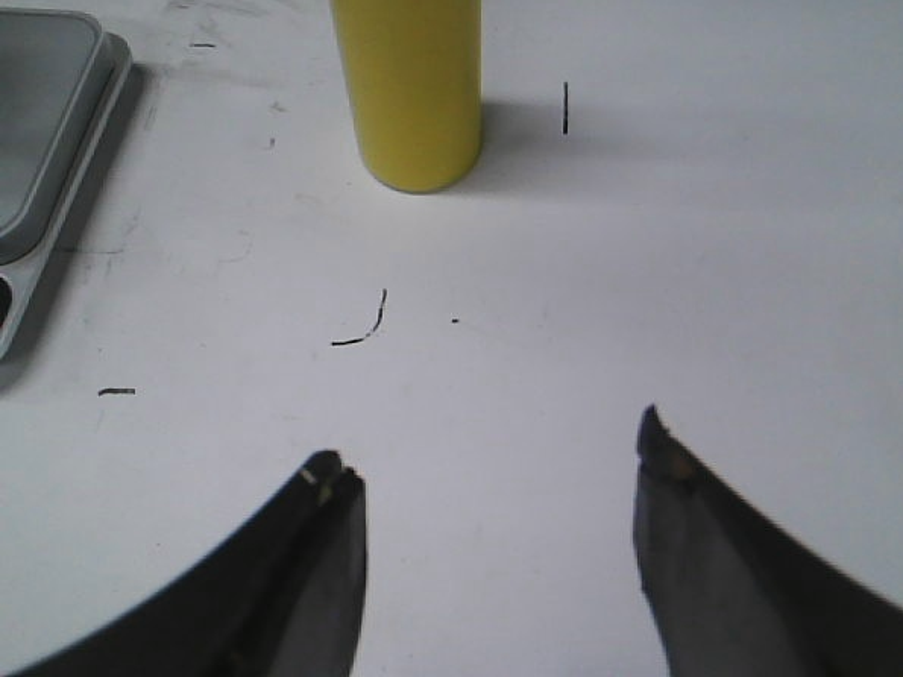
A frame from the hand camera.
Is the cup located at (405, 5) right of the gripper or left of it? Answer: Left.
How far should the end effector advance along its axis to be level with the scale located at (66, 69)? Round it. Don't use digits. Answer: Twenty-eight centimetres.
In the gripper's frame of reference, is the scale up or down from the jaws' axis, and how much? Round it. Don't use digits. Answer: Up: five centimetres.
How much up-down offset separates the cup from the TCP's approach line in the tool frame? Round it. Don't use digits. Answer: Up: seven centimetres.
